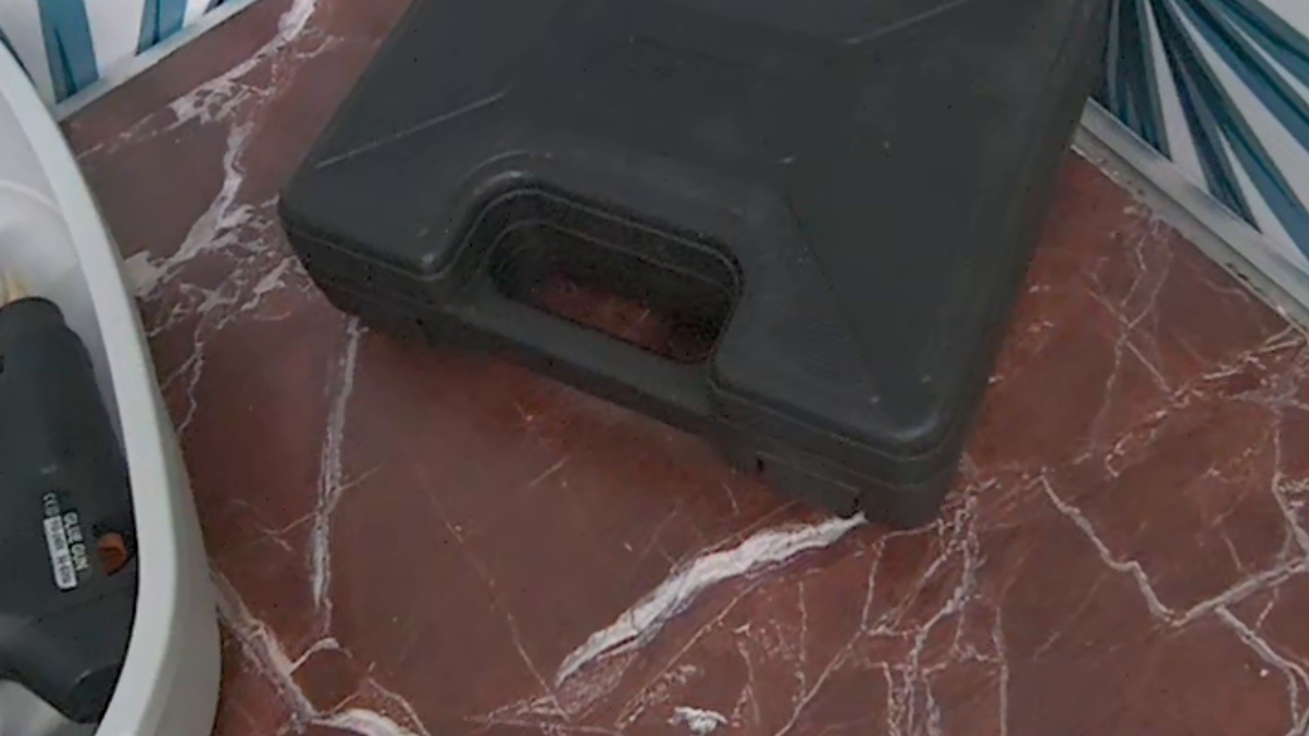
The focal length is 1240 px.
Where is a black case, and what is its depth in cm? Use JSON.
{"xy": [707, 96], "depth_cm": 40.5}
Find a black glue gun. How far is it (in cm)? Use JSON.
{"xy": [10, 601], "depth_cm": 37.1}
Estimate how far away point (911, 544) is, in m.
0.386
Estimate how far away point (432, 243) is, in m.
0.394
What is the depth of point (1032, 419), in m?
0.401
